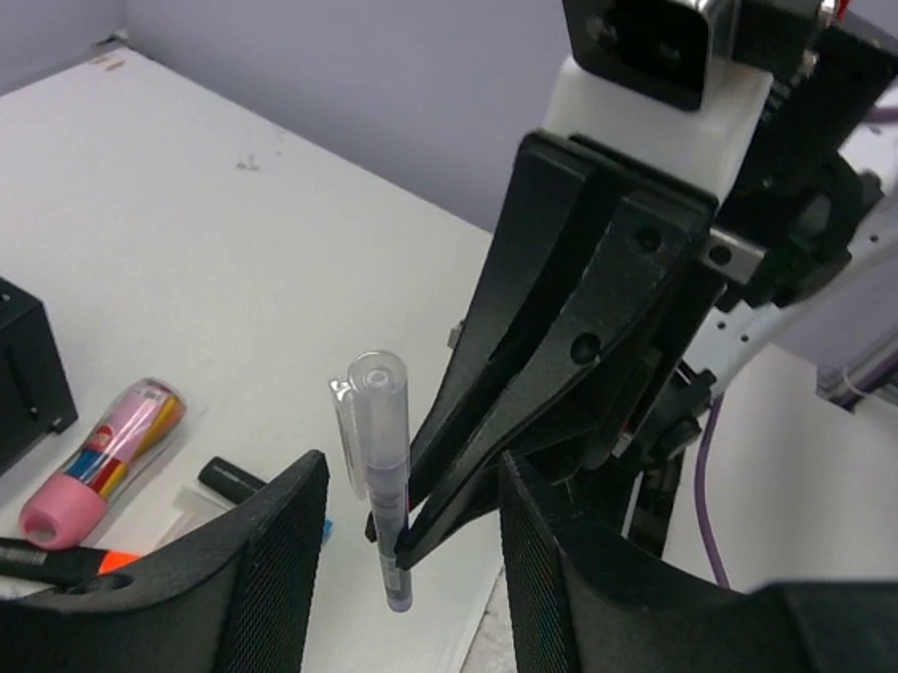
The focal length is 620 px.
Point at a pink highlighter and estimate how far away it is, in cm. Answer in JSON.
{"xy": [64, 511], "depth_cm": 39.6}
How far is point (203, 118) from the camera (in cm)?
74.9
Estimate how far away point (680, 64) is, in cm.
15.2
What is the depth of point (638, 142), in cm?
17.6
